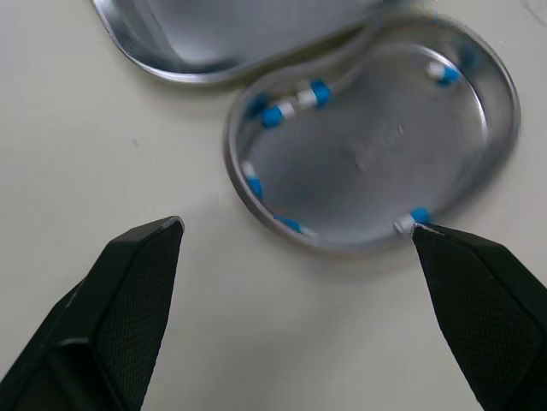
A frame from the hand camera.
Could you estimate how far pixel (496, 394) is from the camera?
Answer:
About 6.5 cm
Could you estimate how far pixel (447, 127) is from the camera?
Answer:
About 19.9 cm
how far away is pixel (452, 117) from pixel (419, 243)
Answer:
About 13.9 cm
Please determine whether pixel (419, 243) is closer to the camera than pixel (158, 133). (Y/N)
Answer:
Y
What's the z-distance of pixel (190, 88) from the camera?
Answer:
About 18.7 cm
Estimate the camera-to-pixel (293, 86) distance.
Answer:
About 18.6 cm
